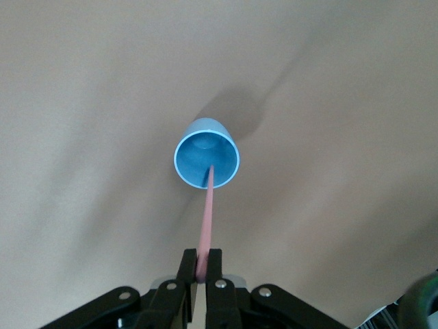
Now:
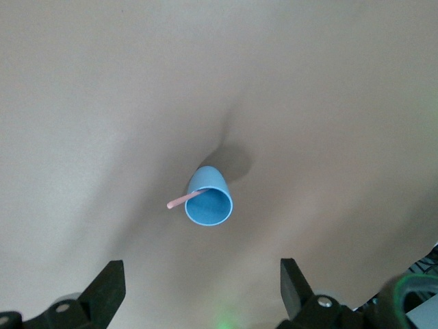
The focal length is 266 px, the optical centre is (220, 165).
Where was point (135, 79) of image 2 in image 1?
out of view
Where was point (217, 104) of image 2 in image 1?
[220, 31]
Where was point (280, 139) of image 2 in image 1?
[300, 83]
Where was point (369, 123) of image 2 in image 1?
[416, 63]
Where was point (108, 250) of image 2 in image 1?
[82, 229]
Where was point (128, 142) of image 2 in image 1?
[103, 82]
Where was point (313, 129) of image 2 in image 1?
[343, 70]
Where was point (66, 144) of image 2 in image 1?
[22, 84]
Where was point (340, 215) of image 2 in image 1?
[371, 189]
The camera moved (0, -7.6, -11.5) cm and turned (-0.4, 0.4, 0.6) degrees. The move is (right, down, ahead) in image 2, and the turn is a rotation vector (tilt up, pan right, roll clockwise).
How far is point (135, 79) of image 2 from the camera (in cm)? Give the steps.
Match in image 1: out of view, so can't triangulate
Estimated depth ≈ 44.0 cm
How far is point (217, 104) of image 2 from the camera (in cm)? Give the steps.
Match in image 1: (220, 31)
Lens distortion: small
With the camera's turn undone = (220, 31) rotated by (0.4, -0.4, -0.6) degrees = (217, 29)
Parallax in y = 29 - 104 = -75 px
Pixels from centre = 29 - 165 = -136 px
Depth = (focal length * move down - pixels from centre * move ahead) / parallax = (266 * (-7.6) - (-136) * (-11.5)) / (-75) = (-2021.6 - 1564) / (-75) = -3585.6 / (-75) = 47.8 cm
